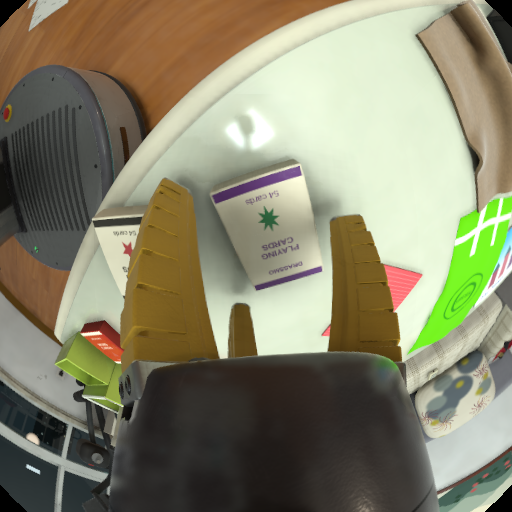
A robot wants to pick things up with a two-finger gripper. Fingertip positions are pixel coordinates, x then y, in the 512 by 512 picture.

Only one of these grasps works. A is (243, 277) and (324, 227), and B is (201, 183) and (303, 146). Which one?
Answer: A

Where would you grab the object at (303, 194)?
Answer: [[222, 243], [323, 210]]

